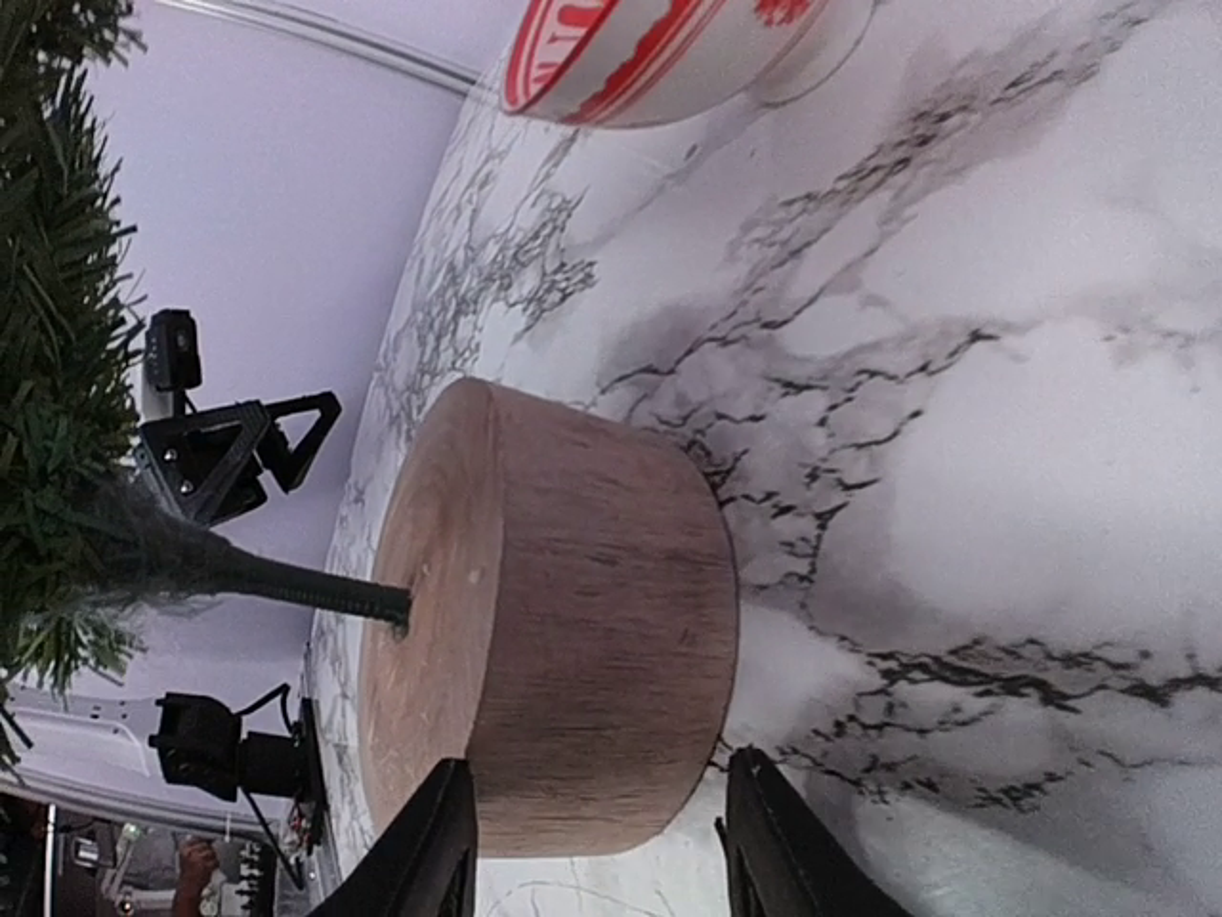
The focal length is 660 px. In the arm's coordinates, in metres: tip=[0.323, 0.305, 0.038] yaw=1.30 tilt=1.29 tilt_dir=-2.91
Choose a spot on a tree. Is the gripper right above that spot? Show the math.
Tree: pixel (90, 549)
Going straight down, the gripper lands at: (738, 783)
Offset right in the image ≈ -0.053 m
Offset up in the image ≈ 0.037 m
Image right, in the arm's axes = (cos(yaw), sin(yaw)) = (cos(1.30), sin(1.30)) = (0.267, 0.964)
Image up, in the arm's axes = (-sin(yaw), cos(yaw)) = (-0.964, 0.267)
Move = offset right * image right + offset up * image up = -0.053 * (0.267, 0.964) + 0.037 * (-0.964, 0.267) = (-0.050, -0.041) m
Target = tip + move = (0.323, 0.305) + (-0.050, -0.041) = (0.273, 0.264) m
Length of the move = sqrt((-0.050)^2 + (-0.041)^2) = 0.065 m
Lined up (within 0.02 m)? 0.065 >= 0.02, so no
